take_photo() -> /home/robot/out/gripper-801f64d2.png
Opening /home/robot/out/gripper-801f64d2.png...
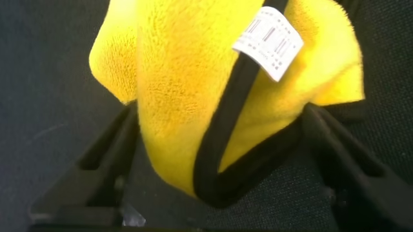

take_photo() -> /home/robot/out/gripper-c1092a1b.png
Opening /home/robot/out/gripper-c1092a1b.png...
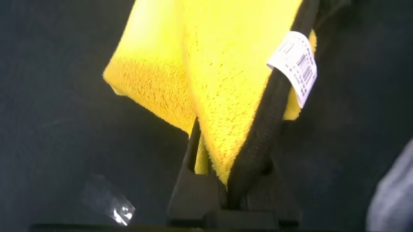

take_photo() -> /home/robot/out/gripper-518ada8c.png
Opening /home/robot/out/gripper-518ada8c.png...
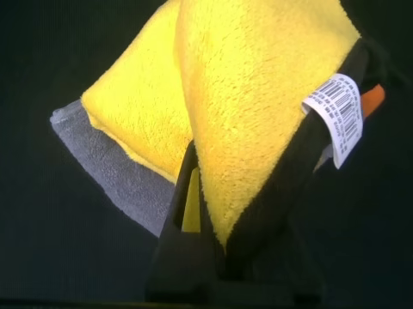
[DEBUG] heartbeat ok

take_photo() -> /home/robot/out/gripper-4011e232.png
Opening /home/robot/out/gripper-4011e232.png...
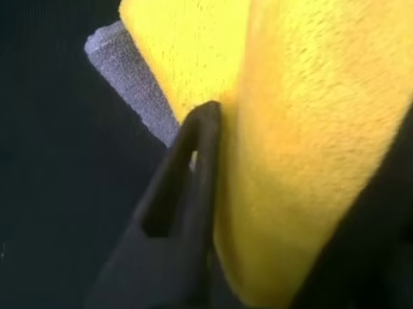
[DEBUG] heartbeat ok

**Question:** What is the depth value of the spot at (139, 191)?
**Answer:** roughly 23.0 cm

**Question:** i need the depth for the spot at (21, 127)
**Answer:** roughly 23.5 cm

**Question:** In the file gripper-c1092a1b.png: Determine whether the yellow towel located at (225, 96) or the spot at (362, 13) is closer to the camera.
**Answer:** the yellow towel located at (225, 96)

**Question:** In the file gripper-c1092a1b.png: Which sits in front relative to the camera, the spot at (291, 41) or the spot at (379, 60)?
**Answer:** the spot at (291, 41)

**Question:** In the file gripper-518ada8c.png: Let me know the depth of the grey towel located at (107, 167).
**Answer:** roughly 19.7 cm

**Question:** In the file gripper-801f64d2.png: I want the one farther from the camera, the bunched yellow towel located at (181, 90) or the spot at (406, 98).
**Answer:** the spot at (406, 98)

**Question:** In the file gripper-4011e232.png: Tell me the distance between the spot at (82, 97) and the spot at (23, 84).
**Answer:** roughly 3.5 cm

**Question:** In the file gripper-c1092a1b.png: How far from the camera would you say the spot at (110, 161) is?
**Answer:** roughly 20.9 cm

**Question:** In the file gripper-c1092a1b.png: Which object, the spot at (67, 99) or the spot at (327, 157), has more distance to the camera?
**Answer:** the spot at (67, 99)

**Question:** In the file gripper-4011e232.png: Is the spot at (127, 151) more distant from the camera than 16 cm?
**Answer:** yes

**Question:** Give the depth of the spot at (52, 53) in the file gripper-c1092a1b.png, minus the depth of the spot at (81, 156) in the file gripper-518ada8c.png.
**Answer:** 3.7 cm

